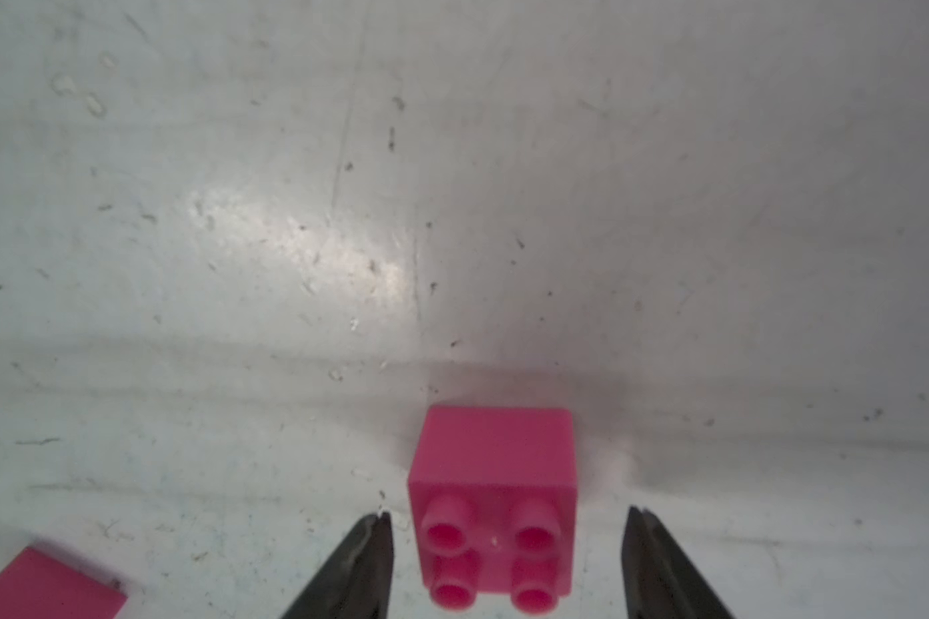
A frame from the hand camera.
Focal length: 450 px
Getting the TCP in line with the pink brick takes 3 millimetres to the left and 17 millimetres up.
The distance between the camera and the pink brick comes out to 82 millimetres.
